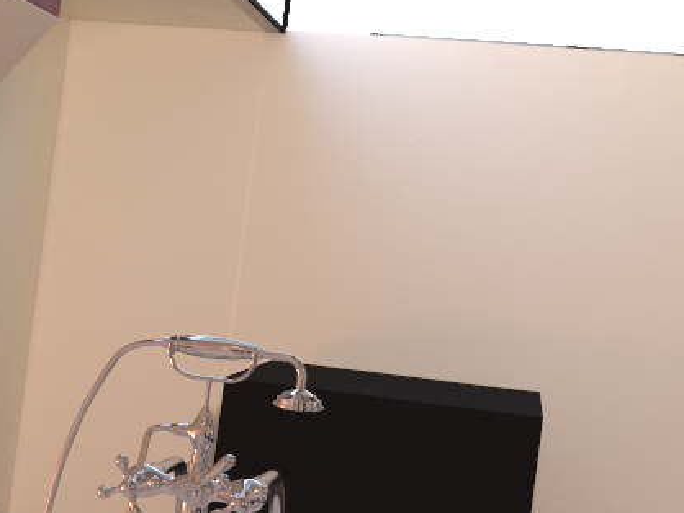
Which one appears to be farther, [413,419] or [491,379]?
[491,379]

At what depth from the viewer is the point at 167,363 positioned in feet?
17.1

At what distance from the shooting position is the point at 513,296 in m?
5.07

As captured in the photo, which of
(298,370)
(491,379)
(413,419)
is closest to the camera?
(298,370)

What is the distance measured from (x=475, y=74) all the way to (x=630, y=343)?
1057 mm

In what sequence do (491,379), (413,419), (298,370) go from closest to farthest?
1. (298,370)
2. (413,419)
3. (491,379)

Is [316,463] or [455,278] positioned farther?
[455,278]

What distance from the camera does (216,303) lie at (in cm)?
519

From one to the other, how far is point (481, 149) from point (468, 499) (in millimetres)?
1514

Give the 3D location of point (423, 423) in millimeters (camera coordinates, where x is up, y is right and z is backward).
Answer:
(-454, 216, -3991)

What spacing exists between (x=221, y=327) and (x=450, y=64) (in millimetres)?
1229

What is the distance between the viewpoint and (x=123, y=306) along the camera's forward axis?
523 cm

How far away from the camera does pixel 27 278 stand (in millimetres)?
5149

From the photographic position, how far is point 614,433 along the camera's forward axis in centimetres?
503

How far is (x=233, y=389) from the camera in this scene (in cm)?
405

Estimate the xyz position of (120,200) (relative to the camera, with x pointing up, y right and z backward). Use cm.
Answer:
(21, -81, -524)

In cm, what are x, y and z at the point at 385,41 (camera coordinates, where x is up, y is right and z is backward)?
(76, 15, -514)

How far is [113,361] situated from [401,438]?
6.55ft

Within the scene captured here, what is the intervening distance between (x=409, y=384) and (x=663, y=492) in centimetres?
109

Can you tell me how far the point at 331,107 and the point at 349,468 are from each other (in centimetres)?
159

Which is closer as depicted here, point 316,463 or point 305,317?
point 316,463

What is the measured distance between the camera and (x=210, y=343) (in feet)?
6.79

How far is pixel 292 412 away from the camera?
4.03 metres
